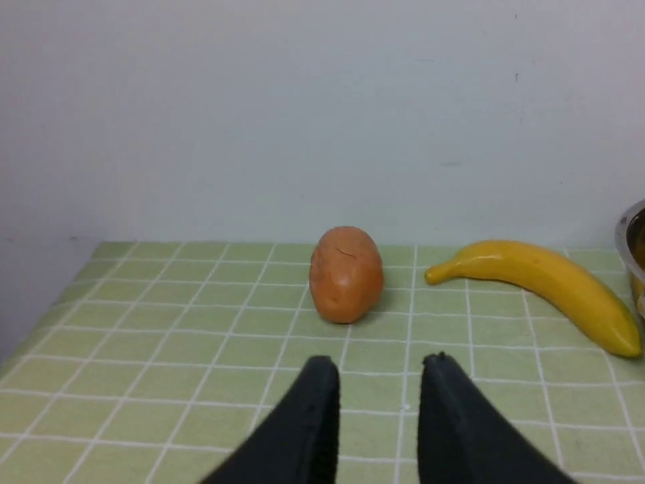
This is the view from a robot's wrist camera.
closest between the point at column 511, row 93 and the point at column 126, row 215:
point at column 511, row 93
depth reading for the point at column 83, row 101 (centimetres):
58
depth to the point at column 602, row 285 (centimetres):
45
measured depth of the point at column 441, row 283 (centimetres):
53
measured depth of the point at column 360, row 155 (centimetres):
57
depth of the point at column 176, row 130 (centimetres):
58
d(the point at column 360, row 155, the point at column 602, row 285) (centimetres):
24
